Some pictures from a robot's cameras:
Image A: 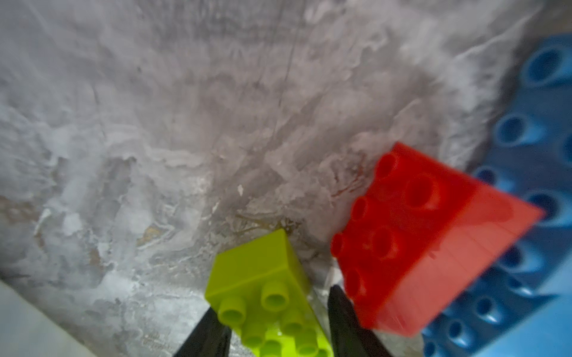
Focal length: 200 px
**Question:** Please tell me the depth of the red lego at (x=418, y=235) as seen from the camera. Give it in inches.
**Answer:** 2.0 in

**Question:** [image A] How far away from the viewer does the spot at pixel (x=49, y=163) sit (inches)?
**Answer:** 2.6 in

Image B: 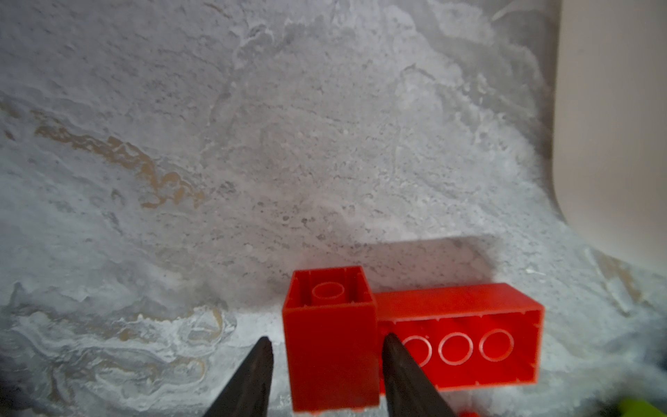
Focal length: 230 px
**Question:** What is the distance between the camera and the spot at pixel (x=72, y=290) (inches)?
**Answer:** 4.2 in

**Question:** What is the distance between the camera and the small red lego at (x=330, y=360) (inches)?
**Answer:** 3.1 in

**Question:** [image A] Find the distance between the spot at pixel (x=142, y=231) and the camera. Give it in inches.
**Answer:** 3.1 in

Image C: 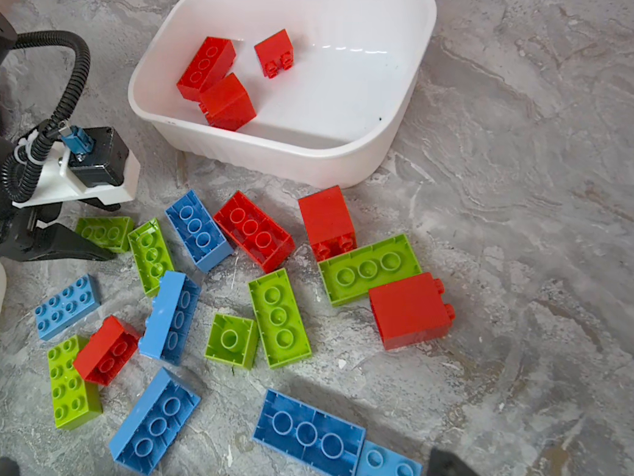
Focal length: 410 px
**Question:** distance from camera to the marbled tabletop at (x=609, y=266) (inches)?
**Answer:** 11.8 in

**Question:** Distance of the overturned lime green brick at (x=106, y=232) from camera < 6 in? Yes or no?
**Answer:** No

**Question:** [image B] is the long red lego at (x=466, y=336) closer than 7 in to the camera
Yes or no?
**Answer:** Yes

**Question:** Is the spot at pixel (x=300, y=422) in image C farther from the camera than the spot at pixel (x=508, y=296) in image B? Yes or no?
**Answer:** Yes

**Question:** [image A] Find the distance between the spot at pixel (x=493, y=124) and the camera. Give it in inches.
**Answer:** 2.7 in

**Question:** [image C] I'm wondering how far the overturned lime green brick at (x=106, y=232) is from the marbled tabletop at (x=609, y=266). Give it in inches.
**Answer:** 14.8 in

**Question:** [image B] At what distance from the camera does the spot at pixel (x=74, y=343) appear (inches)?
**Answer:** 4.4 in

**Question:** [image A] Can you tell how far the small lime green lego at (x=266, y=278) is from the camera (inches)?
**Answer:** 2.6 in

